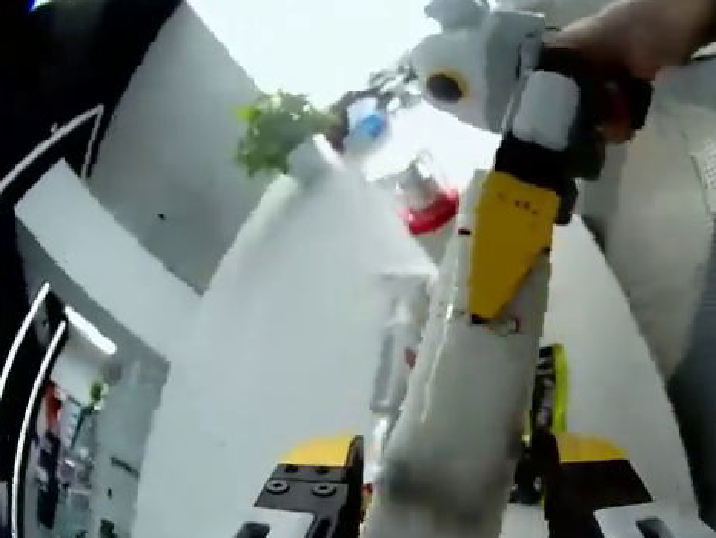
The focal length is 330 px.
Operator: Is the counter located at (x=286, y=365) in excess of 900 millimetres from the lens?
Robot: no
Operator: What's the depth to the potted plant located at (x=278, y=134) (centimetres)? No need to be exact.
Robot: 95 centimetres
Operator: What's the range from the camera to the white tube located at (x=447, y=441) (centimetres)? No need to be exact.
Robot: 9 centimetres
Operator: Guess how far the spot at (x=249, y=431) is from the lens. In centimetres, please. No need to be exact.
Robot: 40 centimetres
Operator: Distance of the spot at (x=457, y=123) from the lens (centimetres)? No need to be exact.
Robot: 62 centimetres
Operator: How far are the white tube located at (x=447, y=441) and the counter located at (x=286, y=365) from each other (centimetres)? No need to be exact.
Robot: 38 centimetres
